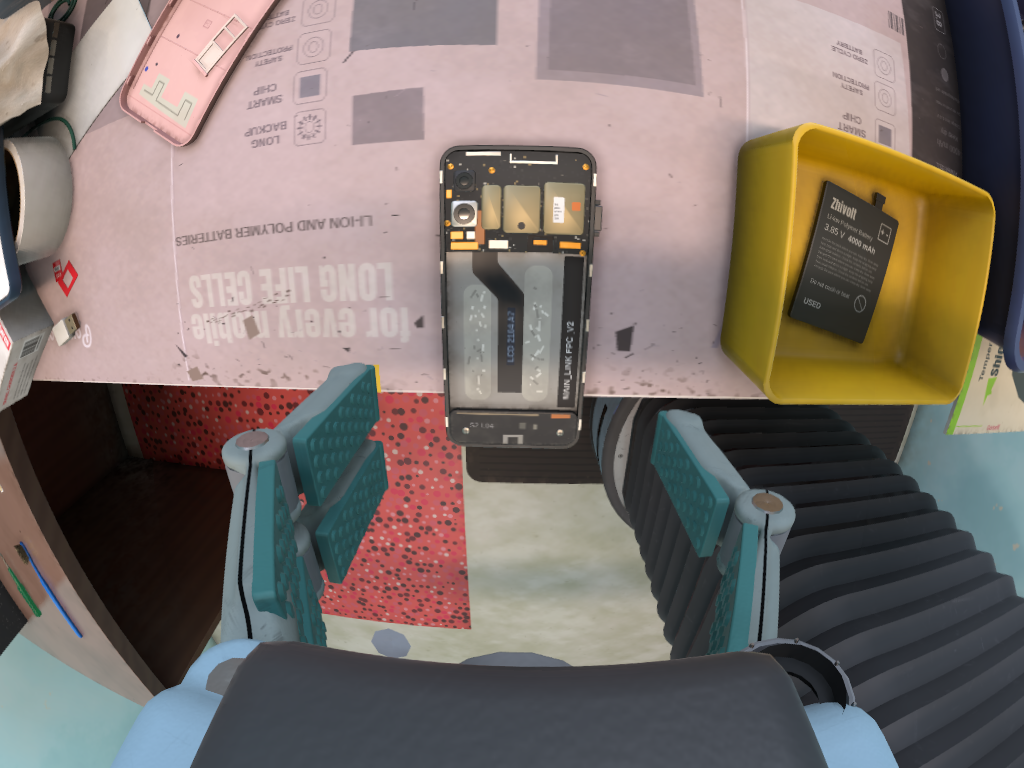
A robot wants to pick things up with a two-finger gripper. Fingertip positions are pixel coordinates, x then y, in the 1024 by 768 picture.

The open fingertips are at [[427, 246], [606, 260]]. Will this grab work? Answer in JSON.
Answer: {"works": true}

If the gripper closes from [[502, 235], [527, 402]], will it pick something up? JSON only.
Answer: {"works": false, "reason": "misses"}

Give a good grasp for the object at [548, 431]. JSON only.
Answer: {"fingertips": [[424, 303], [607, 306]]}

